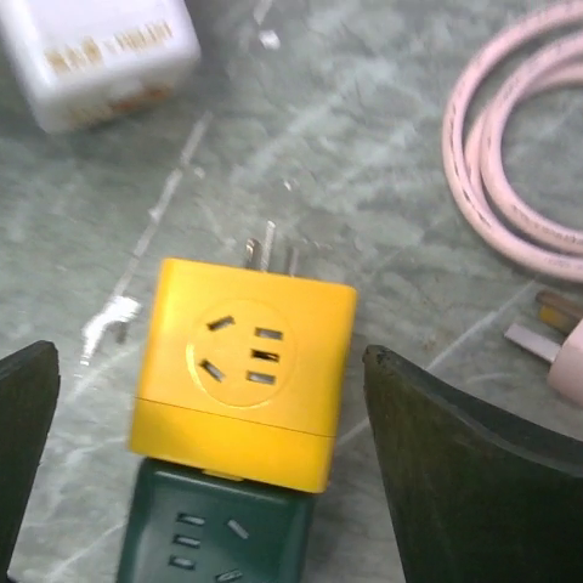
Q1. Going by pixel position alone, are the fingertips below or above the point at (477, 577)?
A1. The fingertips appear above the point at (477, 577) in the picture.

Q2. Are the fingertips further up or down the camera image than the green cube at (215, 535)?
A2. In the camera image, the fingertips appear further up.

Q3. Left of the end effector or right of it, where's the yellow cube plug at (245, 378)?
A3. The answer is right.

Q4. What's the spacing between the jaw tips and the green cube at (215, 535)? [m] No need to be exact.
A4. Approximately 0.05 m.

